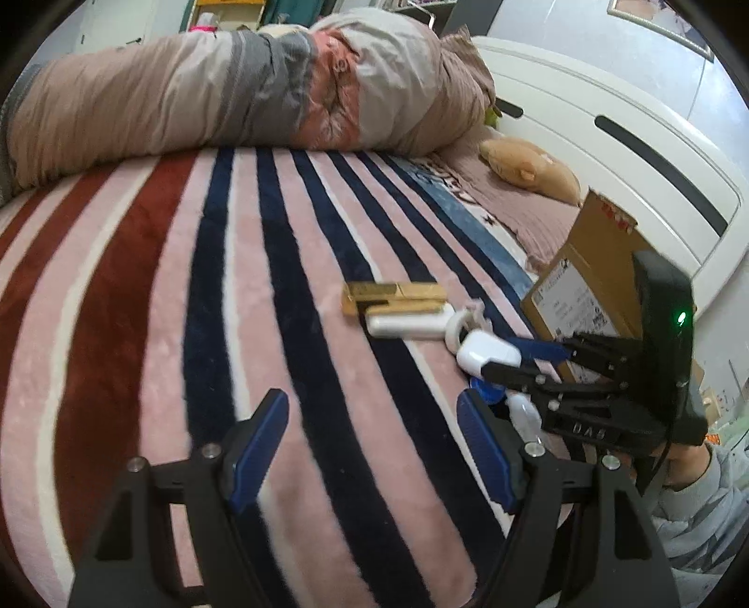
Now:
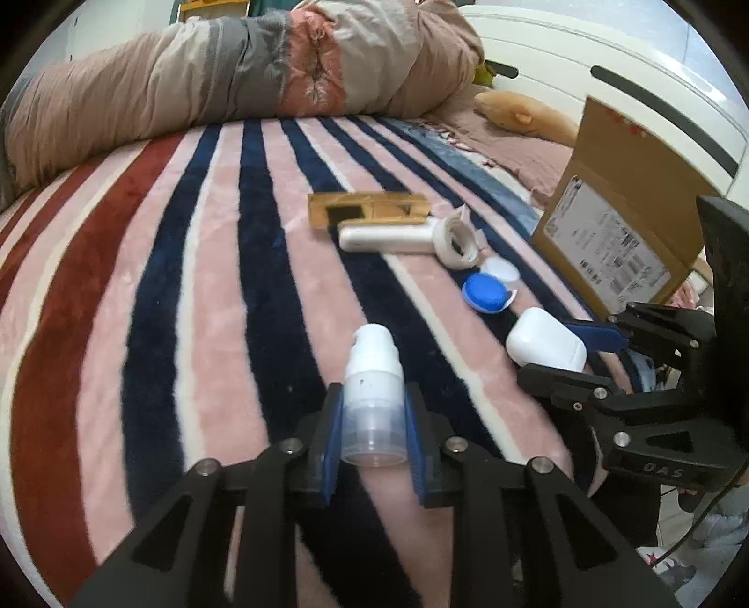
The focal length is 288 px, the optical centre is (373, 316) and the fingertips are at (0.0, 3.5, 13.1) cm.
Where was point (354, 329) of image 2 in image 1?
[387, 415]
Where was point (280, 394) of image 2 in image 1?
[337, 477]
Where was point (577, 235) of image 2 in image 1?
[557, 307]
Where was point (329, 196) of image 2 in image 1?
[361, 288]
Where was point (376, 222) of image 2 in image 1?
[399, 310]
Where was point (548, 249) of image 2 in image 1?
[532, 314]
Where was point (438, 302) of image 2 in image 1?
[449, 390]
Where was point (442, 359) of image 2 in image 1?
[453, 443]
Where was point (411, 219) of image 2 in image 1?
[429, 307]
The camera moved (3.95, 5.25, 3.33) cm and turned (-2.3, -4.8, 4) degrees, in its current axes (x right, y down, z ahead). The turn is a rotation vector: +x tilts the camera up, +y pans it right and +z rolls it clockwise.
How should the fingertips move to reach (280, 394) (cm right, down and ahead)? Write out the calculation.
In image 1: (337, 477)
Lens distortion: large, but it mostly cancels out here
With the camera's turn undone = (337, 477) rotated by (2.3, 4.8, -4) degrees = (372, 463)
Parallax in x = 372 − 280 = 92 px
Pixels from centre = 372 − 373 = -1 px
Depth = (focal length × move right − pixels from centre × move ahead) / parallax = (288 × 3.95 − (-1) × 3.33) / 92 = (1137.6 − (-3.33)) / 92 = 1140.93 / 92 = 12.4 cm
Right of the camera ≈ -4.3 cm
Down from the camera ≈ 3.6 cm
From the fingertips = (right, down, depth) − fingertips = (-4.3, 3.6, 12.4) − (0.0, 3.5, 13.1) = (-4.3, 0.1, -0.7) cm
If I closed now, would that point be between the fingertips? maybe
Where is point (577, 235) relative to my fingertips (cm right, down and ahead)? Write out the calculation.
In image 1: (557, 307)
Lens distortion: too large to triangulate
Estimated depth ≈ 21.4 cm
Right of the camera ≈ 19.3 cm
Down from the camera ≈ -7.7 cm
From the fingertips = (right, down, depth) − fingertips = (19.3, -7.7, 21.4) − (0.0, 3.5, 13.1) = (19.3, -11.2, 8.3) cm
If I closed now, would that point be between the fingertips? no
